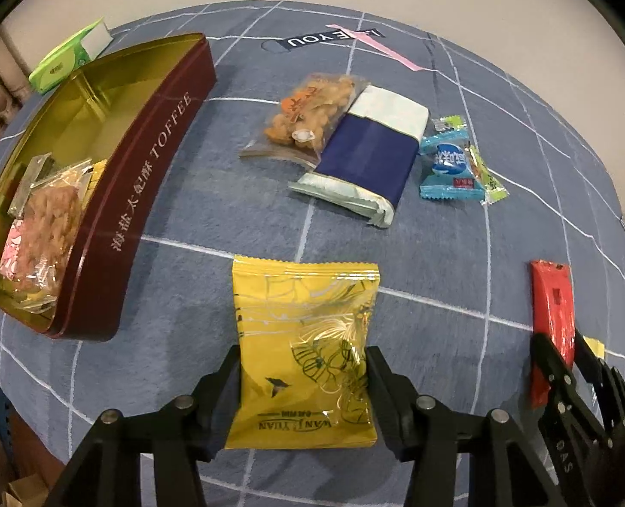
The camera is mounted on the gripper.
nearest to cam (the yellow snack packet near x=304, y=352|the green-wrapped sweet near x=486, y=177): the yellow snack packet
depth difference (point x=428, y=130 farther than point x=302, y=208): 0.032m
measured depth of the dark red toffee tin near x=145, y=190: 0.133m
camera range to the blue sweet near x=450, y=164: 0.143m
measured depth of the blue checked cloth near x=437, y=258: 0.147m
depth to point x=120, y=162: 0.104m
